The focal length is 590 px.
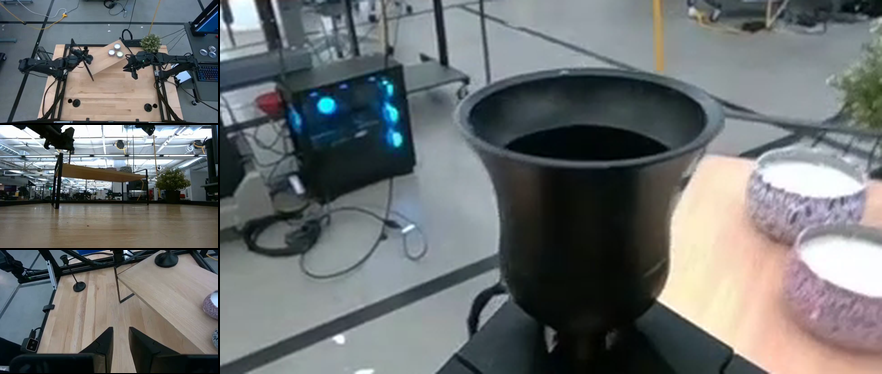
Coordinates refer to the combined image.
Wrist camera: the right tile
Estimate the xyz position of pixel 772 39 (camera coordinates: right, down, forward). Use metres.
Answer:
(1.486, -0.995, 4.048)

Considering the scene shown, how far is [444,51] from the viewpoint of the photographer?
3424 mm

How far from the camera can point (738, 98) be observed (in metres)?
3.158

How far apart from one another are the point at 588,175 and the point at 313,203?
2513 mm

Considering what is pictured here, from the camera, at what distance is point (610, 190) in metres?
0.072

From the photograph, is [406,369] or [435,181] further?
[435,181]

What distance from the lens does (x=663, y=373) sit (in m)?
0.073

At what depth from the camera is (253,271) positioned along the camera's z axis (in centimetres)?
200.4

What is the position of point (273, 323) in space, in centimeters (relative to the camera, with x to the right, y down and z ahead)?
(-87.5, 43.1, 176.8)

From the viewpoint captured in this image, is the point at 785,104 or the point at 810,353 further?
the point at 785,104

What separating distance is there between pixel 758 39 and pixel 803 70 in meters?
0.634

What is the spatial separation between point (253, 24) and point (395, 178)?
3.346ft

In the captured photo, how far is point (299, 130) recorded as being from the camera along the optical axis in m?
2.316

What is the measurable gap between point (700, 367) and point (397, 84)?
2.538 metres

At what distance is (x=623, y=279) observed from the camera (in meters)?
0.080

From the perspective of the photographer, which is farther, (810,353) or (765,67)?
(765,67)

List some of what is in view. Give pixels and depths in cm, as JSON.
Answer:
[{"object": "black candle stick holder", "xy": [590, 175], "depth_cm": 7.1}]

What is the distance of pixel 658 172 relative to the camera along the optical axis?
0.073 m
